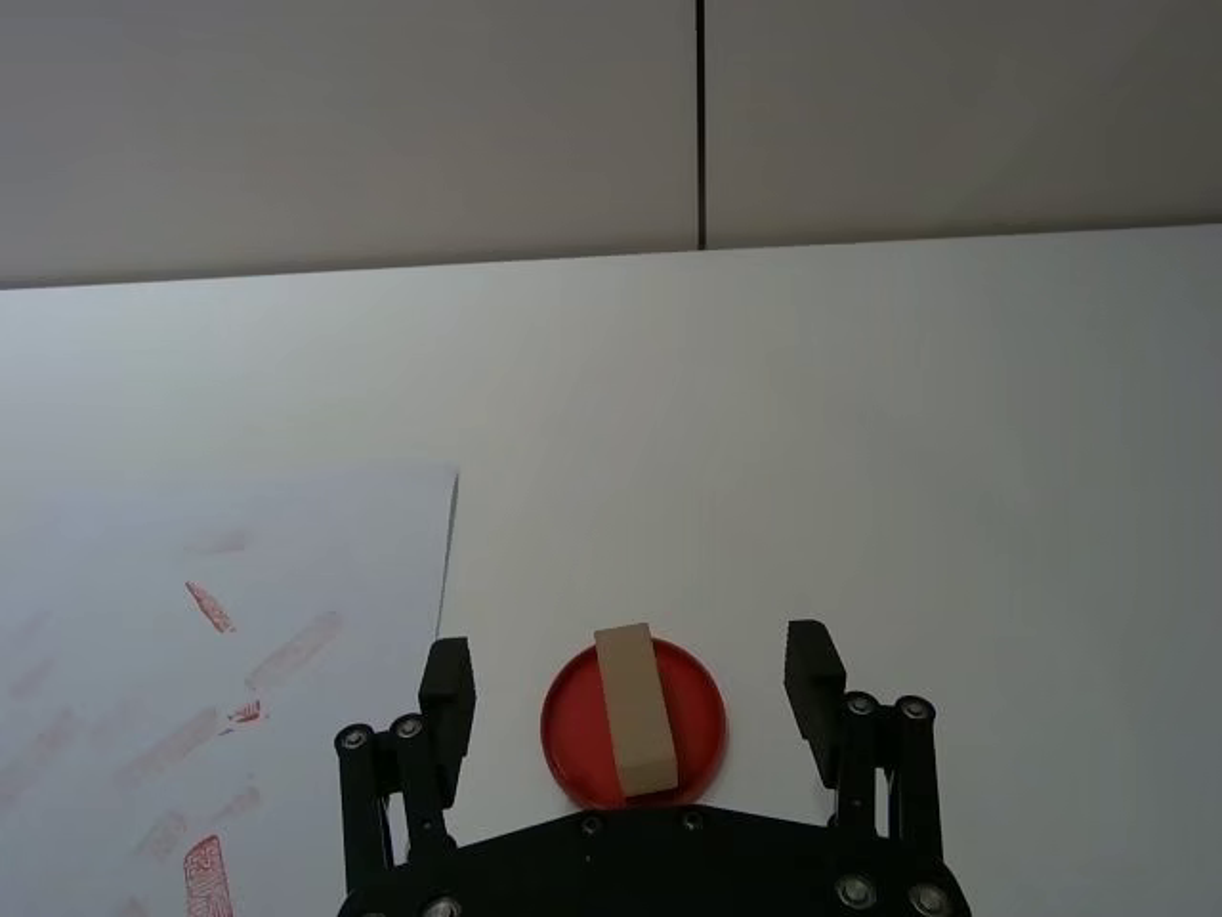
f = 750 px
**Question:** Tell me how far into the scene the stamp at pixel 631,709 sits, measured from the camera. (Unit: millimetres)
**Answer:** 236 millimetres

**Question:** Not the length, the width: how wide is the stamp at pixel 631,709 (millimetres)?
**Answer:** 19 millimetres

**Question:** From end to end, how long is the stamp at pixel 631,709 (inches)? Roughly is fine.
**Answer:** 2 inches

